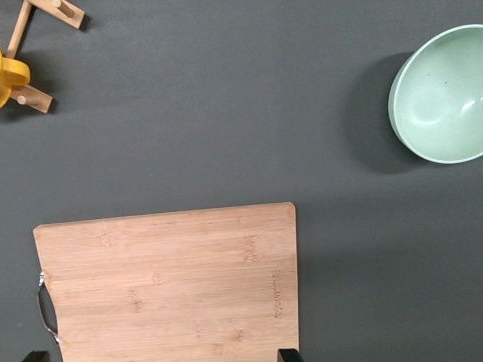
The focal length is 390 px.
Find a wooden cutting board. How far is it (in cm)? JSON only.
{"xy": [174, 294], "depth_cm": 51.2}
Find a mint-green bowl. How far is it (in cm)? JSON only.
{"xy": [448, 96], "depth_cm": 43.8}
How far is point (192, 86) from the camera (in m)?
0.451
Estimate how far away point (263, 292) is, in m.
0.507
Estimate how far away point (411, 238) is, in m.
0.493
